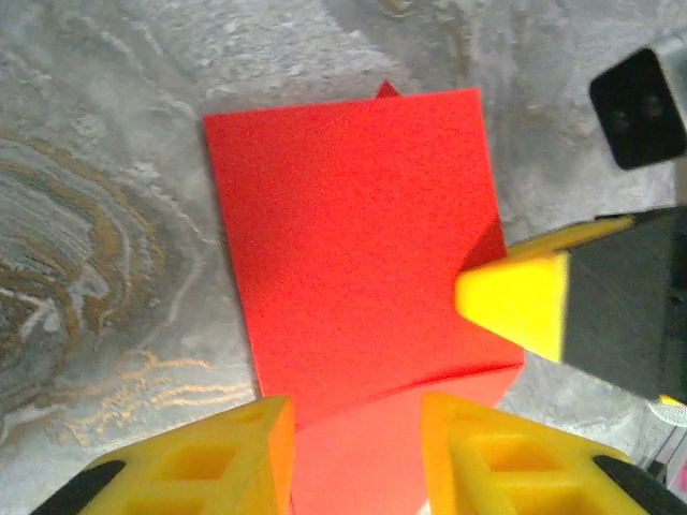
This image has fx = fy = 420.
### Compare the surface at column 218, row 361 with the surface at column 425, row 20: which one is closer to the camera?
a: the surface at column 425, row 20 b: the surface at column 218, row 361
b: the surface at column 218, row 361

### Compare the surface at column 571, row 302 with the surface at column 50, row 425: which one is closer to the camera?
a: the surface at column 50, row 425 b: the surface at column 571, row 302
a: the surface at column 50, row 425

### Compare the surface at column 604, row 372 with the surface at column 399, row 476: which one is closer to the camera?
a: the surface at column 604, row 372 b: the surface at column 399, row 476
a: the surface at column 604, row 372

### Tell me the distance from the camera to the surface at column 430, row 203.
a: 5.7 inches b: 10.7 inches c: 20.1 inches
a: 5.7 inches

